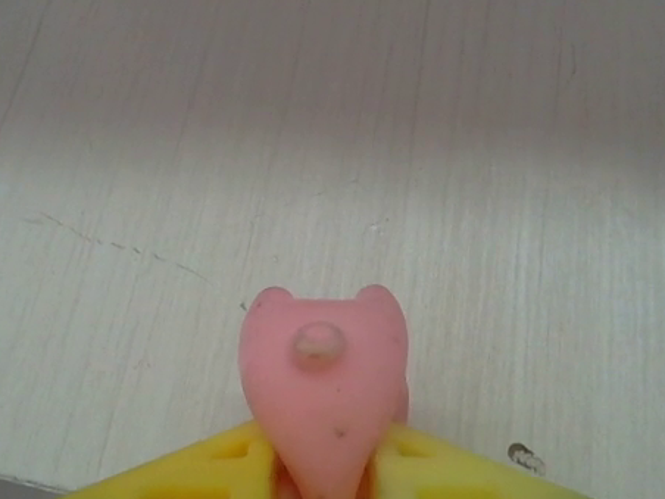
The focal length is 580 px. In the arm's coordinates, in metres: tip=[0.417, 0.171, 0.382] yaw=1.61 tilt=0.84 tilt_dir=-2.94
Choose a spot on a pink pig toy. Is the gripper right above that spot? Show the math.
Pink pig toy: pixel (322, 374)
Where the gripper would land: (324, 448)
Offset right in the picture ≈ 0.003 m
Offset up in the picture ≈ 0.009 m
Picture right, in the arm's axes = (cos(yaw), sin(yaw)) = (cos(1.61), sin(1.61)) = (-0.039, 0.999)
Picture up, in the arm's axes = (-sin(yaw), cos(yaw)) = (-0.999, -0.039)
Move = offset right × picture right + offset up × picture up = 0.003 × (-0.039, 0.999) + 0.009 × (-0.999, -0.039) = (-0.009, 0.003) m
Target = tip + move = (0.417, 0.171) + (-0.009, 0.003) = (0.408, 0.174) m
Length of the move = √((-0.009)² + 0.003²) = 0.009 m
Lined up (within 0.02 m)? 0.009 < 0.02, so yes
